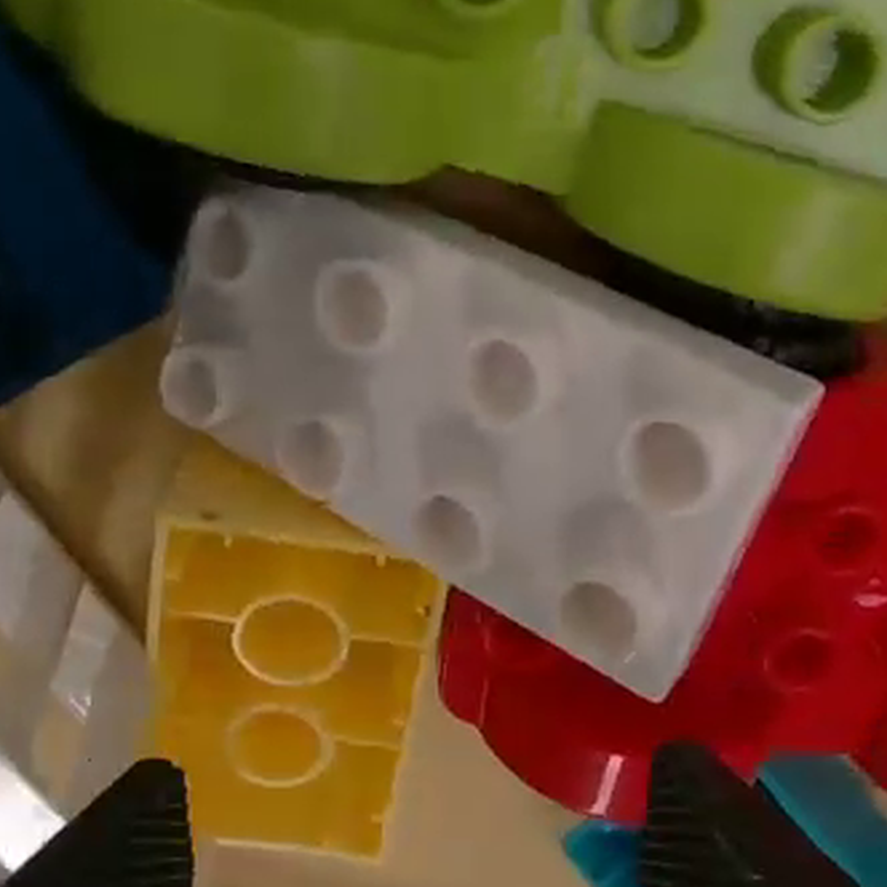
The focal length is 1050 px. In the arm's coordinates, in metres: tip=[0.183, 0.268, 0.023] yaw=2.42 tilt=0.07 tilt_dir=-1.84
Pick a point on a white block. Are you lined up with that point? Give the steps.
White block: pixel (471, 407)
Spot straight below the gripper: (424, 639)
Offset right in the picture ≈ 0.006 m
Offset up in the picture ≈ 0.032 m
Picture right, in the arm's axes = (cos(yaw), sin(yaw)) = (cos(2.42), sin(2.42)) = (-0.751, 0.661)
Picture up, in the arm's axes = (-sin(yaw), cos(yaw)) = (-0.661, -0.751)
Move = offset right × picture right + offset up × picture up = 0.006 × (-0.751, 0.661) + 0.032 × (-0.661, -0.751) = (-0.026, -0.020) m
New position = tip + move = (0.183, 0.268) + (-0.026, -0.020) = (0.157, 0.248) m
Distance to move = √((-0.026)² + (-0.020)²) = 0.033 m
Lined up (within 0.02 m)? 0.033 ≥ 0.02, so no
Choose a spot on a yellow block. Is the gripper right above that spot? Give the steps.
Yellow block: pixel (287, 690)
Spot straight below the gripper: (424, 639)
Offset right in the picture ≈ -0.016 m
Offset up in the picture ≈ -0.009 m
Picture right, in the arm's axes = (cos(yaw), sin(yaw)) = (cos(2.42), sin(2.42)) = (-0.751, 0.661)
Picture up, in the arm's axes = (-sin(yaw), cos(yaw)) = (-0.661, -0.751)
Move = offset right × picture right + offset up × picture up = -0.016 × (-0.751, 0.661) + (-0.009) × (-0.661, -0.751) = (0.018, -0.004) m
New position = tip + move = (0.183, 0.268) + (0.018, -0.004) = (0.201, 0.264) m
Distance to move = √(0.018² + (-0.004)²) = 0.018 m
Lined up (within 0.02 m)? 0.018 < 0.02, so yes
